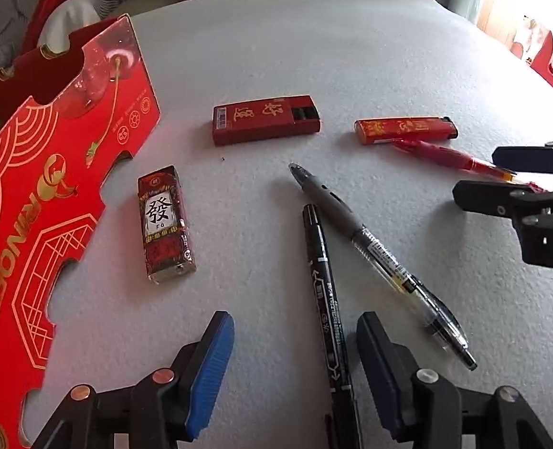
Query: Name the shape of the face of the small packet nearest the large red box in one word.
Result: Rectangular
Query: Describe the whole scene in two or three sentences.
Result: A light grey tabletop holds several pens and a few small red packets, with a large red cardboard box with gold markings on the left. Two dark gripper fingers reach in from the bottom edge on either side of a slim black pen. Another pair of dark jaws is partly visible at the right edge, near a red pen.
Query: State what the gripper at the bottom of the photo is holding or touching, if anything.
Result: It doesn't appear to be holding anything; its open fingers are on either side of a black pen.
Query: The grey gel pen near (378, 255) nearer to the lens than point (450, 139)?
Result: yes
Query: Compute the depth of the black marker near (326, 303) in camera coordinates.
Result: around 0.119 m
